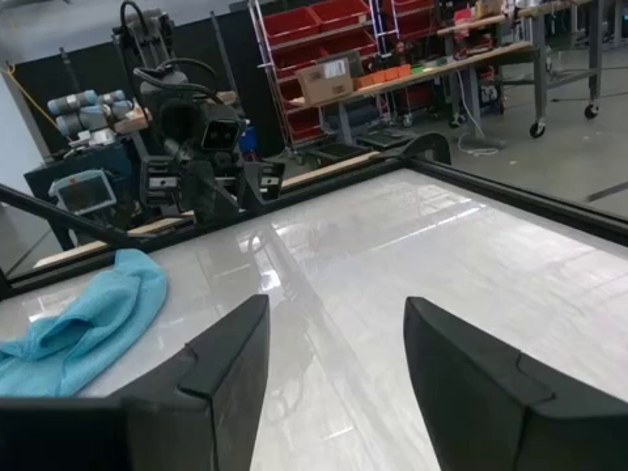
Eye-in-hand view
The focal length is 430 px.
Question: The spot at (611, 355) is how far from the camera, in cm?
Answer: roughly 30.4 cm

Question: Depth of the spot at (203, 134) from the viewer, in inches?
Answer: roughly 19.8 in

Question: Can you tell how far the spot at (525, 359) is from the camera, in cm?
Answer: roughly 7.3 cm

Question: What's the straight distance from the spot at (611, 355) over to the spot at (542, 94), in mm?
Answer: roughly 3992 mm

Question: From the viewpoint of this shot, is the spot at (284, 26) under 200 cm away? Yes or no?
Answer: no

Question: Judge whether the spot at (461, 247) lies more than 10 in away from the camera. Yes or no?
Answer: yes

